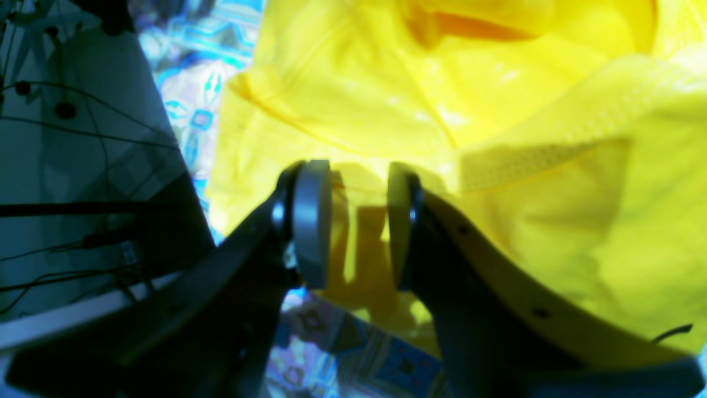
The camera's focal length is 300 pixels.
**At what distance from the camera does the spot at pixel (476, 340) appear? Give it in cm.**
6.7 cm.

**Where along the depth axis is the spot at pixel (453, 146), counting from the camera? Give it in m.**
0.135 m.

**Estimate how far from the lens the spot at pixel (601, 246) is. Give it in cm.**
11.9 cm.

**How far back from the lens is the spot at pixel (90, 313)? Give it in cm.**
15.6 cm.

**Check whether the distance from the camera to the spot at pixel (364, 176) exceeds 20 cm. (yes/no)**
No.

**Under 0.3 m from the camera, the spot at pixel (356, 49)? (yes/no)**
Yes.

